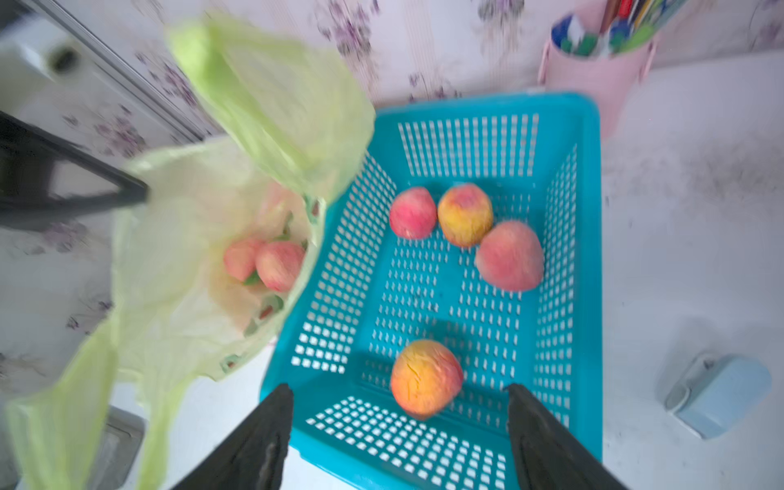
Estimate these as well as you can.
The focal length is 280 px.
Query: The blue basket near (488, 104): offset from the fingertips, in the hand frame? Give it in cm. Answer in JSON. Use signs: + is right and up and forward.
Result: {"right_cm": 10.1, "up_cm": 8.0, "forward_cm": 27.6}
